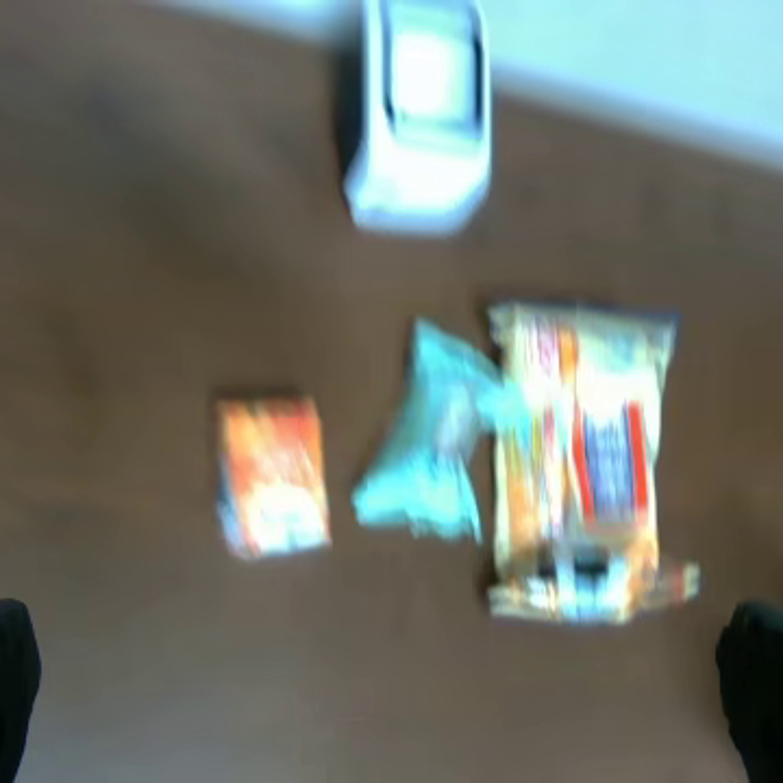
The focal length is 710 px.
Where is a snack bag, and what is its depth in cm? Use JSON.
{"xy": [581, 573], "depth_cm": 40.7}
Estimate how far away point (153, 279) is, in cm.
41.0
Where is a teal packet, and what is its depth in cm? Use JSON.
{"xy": [414, 490], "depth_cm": 40.1}
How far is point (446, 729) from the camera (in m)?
0.40
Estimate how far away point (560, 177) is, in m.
0.57
